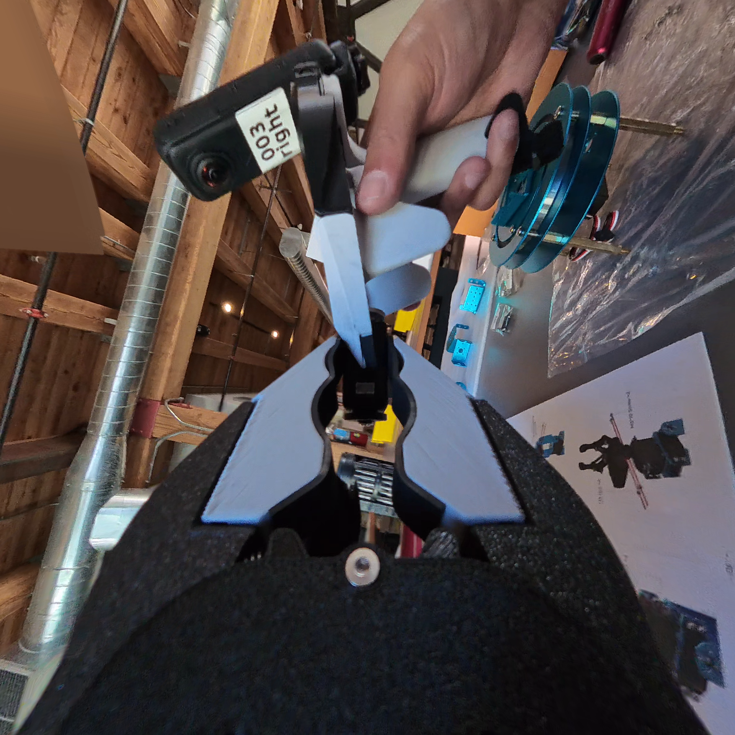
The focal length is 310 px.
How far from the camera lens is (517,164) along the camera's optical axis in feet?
0.607

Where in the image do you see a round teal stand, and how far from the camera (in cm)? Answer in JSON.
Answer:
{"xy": [557, 179], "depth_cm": 19.0}

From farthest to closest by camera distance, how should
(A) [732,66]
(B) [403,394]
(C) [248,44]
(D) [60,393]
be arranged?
(C) [248,44] > (D) [60,393] > (A) [732,66] > (B) [403,394]

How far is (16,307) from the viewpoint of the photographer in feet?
6.340

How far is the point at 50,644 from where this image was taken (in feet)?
7.282

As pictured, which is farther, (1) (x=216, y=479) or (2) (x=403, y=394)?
(2) (x=403, y=394)

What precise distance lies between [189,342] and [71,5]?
2485 millimetres

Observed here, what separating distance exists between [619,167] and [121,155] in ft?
11.133

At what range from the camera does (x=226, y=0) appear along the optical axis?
2.682 metres

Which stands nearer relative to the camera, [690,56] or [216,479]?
[216,479]

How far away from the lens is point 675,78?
205mm

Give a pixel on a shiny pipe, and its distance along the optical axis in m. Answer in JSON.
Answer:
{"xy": [131, 318], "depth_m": 2.459}

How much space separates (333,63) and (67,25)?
11.983 ft

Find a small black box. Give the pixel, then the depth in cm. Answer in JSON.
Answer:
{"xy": [364, 391], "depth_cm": 13.2}

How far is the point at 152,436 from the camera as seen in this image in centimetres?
275.2

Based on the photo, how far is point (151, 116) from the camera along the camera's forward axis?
295.1cm

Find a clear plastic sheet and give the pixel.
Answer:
(656,278)

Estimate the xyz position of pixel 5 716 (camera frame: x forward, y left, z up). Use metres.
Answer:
(2.039, 2.393, -2.307)

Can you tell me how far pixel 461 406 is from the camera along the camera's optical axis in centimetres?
9.2

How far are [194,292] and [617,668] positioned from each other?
3.529m

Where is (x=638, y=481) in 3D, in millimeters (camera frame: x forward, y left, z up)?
(169, -148, -62)
